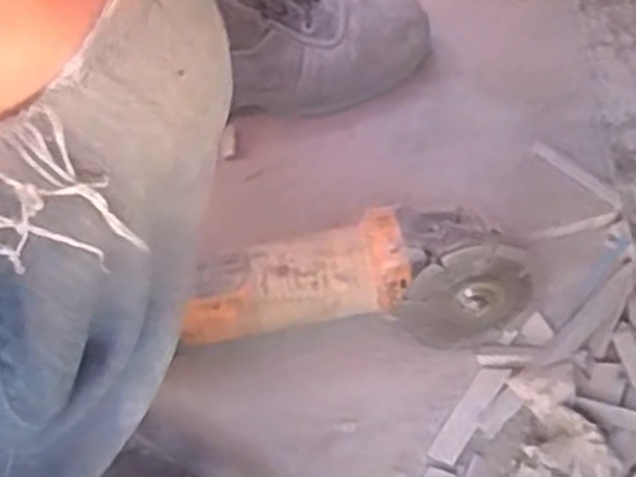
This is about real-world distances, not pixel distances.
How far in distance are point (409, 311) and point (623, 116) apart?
0.778ft

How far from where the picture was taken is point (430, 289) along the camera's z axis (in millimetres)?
629

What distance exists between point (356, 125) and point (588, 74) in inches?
8.15

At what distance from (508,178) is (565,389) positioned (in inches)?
8.48

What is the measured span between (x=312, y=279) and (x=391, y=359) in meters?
0.09

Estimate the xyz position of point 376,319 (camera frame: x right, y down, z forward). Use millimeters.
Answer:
(45, 62, 688)

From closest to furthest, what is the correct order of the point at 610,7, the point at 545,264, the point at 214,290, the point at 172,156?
1. the point at 172,156
2. the point at 214,290
3. the point at 545,264
4. the point at 610,7

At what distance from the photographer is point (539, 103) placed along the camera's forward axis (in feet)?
2.56

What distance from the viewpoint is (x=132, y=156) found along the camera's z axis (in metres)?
0.25

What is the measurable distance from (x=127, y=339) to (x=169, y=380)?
34.5 cm

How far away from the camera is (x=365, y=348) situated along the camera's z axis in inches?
26.65

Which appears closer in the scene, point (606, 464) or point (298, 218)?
point (606, 464)

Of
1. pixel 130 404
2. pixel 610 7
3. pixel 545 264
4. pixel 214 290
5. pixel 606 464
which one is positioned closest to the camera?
pixel 130 404

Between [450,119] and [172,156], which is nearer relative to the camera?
[172,156]

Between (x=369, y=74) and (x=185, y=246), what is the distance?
1.556 ft

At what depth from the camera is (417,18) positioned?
2.556 ft

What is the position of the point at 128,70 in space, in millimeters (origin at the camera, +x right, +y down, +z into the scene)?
(-50, -44, 237)

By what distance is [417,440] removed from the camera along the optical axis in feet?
2.08

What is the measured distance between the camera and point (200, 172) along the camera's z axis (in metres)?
0.29

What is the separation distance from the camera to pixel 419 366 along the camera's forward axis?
66.7cm

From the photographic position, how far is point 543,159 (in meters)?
0.76

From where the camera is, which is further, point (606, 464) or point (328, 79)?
point (328, 79)

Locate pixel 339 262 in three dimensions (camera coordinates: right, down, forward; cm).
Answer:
(1.6, 1.7, 63.7)
